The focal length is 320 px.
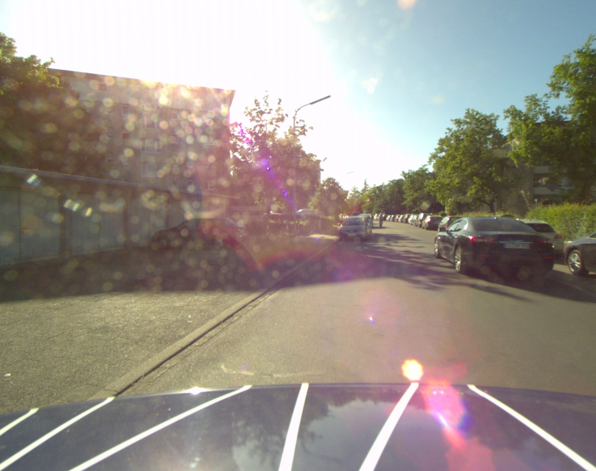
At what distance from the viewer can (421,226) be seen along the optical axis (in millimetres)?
36838

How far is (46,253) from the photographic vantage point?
35.1 feet

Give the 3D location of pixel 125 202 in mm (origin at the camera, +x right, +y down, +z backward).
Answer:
(-7278, -1415, -13780)

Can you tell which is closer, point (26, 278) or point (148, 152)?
point (26, 278)

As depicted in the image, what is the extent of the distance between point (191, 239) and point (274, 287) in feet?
24.0

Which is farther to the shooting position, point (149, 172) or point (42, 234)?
point (149, 172)

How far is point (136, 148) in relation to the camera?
35.7 meters

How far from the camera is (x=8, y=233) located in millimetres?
9588

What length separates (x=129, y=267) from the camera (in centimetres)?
1050

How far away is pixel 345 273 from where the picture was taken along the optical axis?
9.49 meters

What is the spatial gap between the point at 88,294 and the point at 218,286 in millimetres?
2632

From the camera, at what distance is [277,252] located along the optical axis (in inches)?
544

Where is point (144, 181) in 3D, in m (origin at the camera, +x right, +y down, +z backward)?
(-16.99, -5.99, -36.22)

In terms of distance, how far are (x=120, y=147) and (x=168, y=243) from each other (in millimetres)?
27018

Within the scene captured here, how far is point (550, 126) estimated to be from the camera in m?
34.1

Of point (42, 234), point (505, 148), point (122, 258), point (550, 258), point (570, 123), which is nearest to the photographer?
point (550, 258)

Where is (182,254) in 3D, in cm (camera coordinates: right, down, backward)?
(-476, 77, -1357)

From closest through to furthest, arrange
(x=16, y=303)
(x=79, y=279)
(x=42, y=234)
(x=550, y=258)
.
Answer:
(x=550, y=258)
(x=16, y=303)
(x=79, y=279)
(x=42, y=234)

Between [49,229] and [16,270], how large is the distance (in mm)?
1619

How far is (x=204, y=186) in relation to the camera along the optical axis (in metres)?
38.1

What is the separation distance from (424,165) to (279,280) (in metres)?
75.4

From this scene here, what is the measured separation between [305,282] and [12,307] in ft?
19.0
